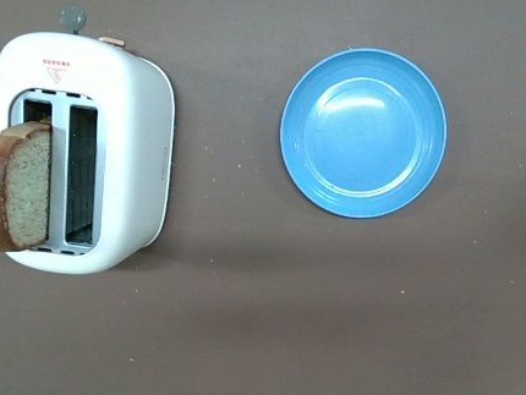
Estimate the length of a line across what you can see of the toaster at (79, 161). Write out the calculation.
True size ≈ 21.7 cm
Endpoints: (71, 273), (88, 38)
Apparent size = √((88 - 71)² + (273 - 38)²) = 236 px
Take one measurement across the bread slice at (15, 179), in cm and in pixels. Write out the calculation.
True size ≈ 10.2 cm
Endpoints: (15, 126), (15, 250)
Apparent size = 250 - 126 = 124 px
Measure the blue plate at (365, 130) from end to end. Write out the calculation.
True size ≈ 19.7 cm
Endpoints: (363, 49), (363, 217)
Apparent size = 217 - 49 = 168 px
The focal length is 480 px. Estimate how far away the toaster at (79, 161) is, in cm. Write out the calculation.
Depth = focal length × true size / apparent size = 480 × 21.7 / 236 = 44.1 cm
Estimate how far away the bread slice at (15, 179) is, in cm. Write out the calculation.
Depth = focal length × true size / apparent size = 480 × 10.2 / 124 = 39.5 cm
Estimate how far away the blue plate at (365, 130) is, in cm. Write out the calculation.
Depth = focal length × true size / apparent size = 480 × 19.7 / 168 = 56.3 cm
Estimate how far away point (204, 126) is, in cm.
58.4
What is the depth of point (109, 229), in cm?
44.6
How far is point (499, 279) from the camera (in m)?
0.631
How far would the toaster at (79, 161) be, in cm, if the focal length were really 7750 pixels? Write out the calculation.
Depth = focal length × true size / apparent size = 7750 × 21.7 / 236 = 712.6 cm
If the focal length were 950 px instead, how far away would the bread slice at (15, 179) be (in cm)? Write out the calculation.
Depth = focal length × true size / apparent size = 950 × 10.2 / 124 = 78.1 cm
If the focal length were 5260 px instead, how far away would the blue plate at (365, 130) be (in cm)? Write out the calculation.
Depth = focal length × true size / apparent size = 5260 × 19.7 / 168 = 616.8 cm
